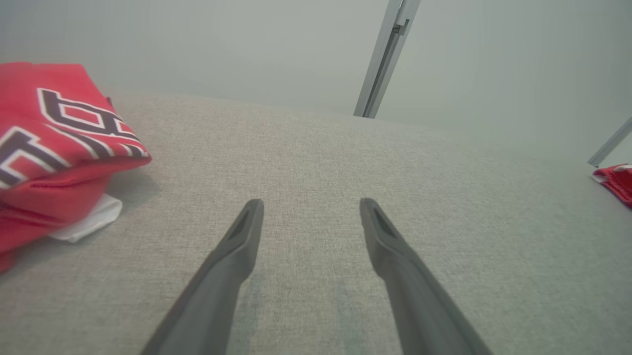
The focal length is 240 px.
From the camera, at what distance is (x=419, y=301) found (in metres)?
0.061

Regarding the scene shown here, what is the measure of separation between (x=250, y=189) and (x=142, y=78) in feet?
1.804

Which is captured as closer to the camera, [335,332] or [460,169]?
[335,332]

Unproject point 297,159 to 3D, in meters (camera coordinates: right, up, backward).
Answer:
(-0.018, 0.028, -0.226)

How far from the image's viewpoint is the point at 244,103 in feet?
1.065

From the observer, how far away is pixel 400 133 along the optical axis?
343mm

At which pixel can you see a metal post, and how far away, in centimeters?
(384,54), 59.8 centimeters

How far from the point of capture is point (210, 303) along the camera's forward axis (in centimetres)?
6.3

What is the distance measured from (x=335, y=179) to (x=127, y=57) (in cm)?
58.0

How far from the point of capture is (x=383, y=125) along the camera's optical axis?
365 millimetres

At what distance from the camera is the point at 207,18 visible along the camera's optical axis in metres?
0.482

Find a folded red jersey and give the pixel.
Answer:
[45, 143]

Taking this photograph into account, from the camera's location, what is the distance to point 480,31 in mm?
571

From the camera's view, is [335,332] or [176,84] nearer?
[335,332]

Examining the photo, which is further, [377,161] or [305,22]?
[305,22]

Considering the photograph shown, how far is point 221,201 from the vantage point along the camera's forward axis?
0.546ft

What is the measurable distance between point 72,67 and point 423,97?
2.330 feet

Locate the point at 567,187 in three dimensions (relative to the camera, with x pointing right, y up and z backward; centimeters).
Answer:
(34.3, 0.3, -31.9)

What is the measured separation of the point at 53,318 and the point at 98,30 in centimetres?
61.6
